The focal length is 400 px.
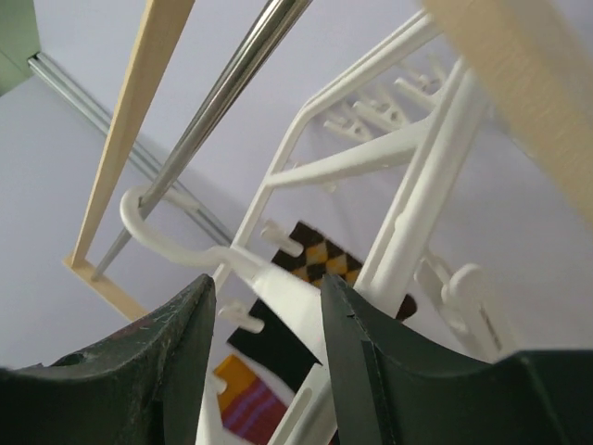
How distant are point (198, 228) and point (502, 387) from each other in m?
0.845

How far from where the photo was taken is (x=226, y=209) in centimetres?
78.7

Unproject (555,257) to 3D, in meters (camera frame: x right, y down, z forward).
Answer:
(0.249, 0.033, 0.392)

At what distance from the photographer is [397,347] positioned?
0.264 feet

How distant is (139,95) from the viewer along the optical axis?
182 mm

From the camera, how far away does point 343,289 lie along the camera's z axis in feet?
0.399

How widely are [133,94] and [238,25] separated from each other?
0.306 metres

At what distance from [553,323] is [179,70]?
57.1cm

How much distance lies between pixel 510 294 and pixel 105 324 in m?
0.678

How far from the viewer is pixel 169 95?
61.7 cm

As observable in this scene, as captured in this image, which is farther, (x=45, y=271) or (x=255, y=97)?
(x=45, y=271)

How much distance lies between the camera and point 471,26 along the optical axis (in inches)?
3.44

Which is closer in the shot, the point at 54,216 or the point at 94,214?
the point at 94,214

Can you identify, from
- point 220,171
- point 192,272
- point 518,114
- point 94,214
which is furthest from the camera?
point 192,272

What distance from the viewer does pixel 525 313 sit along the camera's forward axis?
1.579ft

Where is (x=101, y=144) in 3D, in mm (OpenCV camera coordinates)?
(-396, -159, 795)

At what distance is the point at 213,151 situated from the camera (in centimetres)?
65.7
